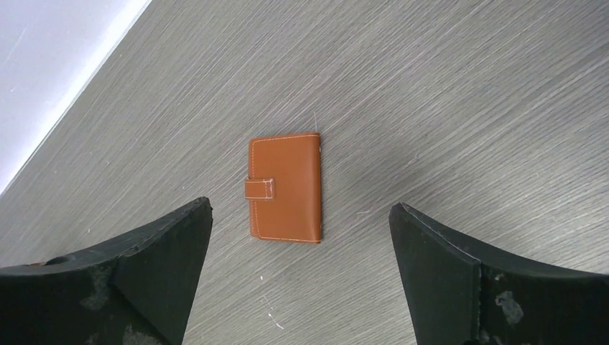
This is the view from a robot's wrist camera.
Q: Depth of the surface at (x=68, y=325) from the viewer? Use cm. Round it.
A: Roughly 6 centimetres.
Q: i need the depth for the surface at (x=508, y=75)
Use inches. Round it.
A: 9 inches from the camera.
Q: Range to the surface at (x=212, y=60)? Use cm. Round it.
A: Estimated at 38 centimetres.
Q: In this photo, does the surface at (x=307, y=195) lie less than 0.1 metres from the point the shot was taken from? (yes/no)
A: no
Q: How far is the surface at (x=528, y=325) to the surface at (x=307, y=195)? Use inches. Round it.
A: approx 9 inches
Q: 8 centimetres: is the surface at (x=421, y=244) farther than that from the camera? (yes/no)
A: yes
